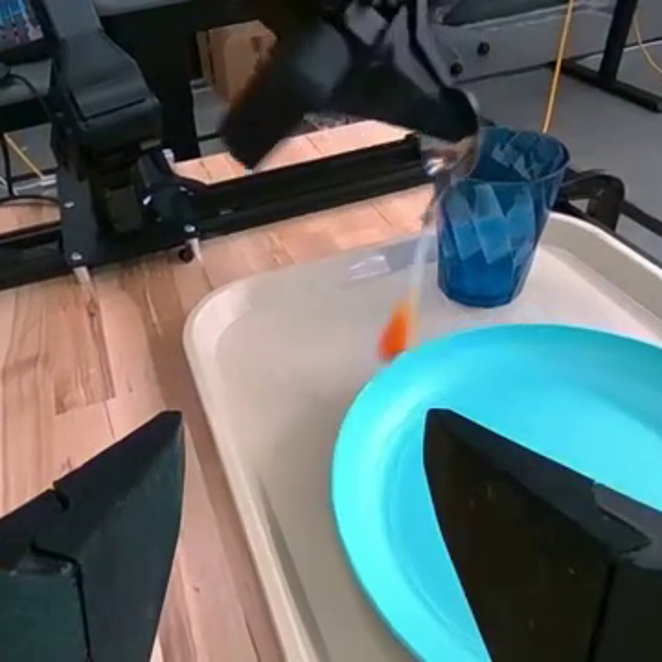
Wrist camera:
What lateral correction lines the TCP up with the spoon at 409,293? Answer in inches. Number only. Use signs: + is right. +4.4
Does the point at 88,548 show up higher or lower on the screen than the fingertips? Lower
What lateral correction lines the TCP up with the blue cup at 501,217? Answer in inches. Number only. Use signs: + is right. +5.8
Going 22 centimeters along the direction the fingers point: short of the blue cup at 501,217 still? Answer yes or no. Yes
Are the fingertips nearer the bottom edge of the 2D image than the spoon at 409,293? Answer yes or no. Yes
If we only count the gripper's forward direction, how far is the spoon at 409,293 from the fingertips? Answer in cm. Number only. 36.6
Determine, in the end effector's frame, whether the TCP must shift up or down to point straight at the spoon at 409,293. down
